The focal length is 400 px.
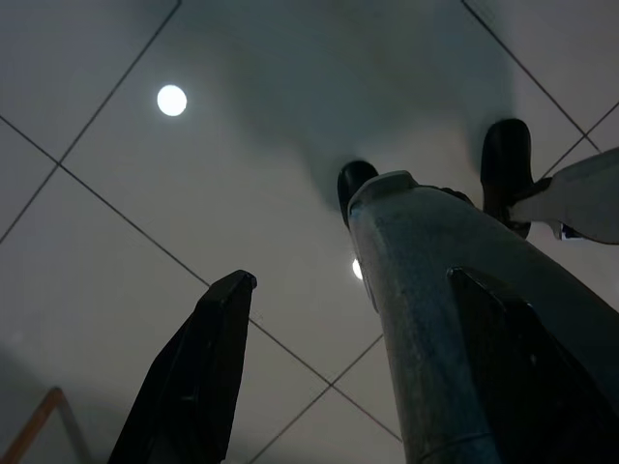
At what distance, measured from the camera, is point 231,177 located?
603 millimetres

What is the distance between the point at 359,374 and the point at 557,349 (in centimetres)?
70.0

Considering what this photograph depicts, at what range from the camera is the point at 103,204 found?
624 mm

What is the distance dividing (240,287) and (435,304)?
0.065 metres

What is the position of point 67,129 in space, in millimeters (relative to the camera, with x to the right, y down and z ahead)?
(-368, -151, 584)

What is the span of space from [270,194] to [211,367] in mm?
545

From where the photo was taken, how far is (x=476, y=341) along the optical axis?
0.320 feet

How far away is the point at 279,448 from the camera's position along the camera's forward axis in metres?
0.778

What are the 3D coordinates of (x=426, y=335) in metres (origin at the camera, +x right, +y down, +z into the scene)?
(0.034, 0.032, 0.120)

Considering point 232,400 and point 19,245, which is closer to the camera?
point 232,400

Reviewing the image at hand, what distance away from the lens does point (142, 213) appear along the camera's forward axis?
2.030ft

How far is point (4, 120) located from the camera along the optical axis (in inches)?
22.74

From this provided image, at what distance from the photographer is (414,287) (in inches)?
5.49

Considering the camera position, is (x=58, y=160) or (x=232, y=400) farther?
(x=58, y=160)

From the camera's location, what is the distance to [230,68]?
55.6cm

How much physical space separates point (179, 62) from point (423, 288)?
54.1 cm

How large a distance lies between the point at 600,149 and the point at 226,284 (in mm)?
691

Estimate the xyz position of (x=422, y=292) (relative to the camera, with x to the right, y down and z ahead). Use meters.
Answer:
(0.037, 0.021, 0.135)

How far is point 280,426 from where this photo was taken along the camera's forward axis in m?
0.759

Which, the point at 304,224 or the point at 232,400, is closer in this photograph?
the point at 232,400

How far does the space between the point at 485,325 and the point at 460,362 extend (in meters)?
0.023
